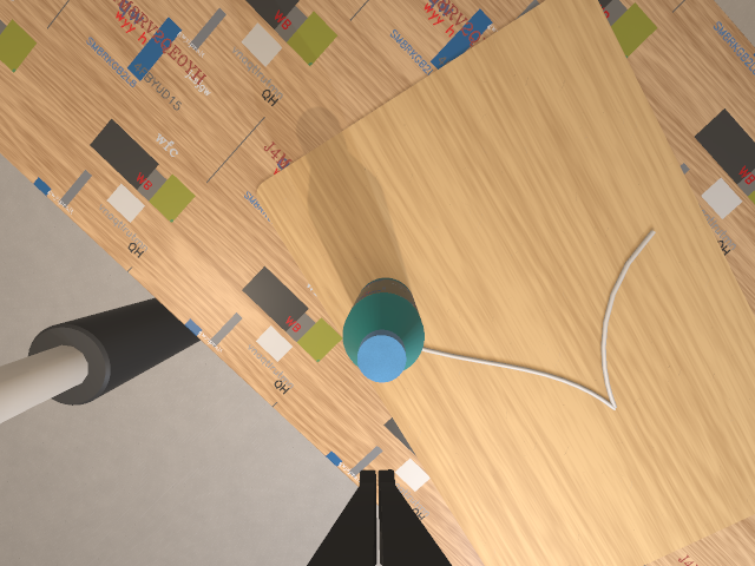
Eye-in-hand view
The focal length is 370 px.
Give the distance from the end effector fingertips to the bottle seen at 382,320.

about 14.1 centimeters

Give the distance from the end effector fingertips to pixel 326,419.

about 31.6 centimeters

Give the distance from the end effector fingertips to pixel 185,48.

about 43.0 centimeters

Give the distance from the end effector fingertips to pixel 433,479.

about 34.4 centimeters

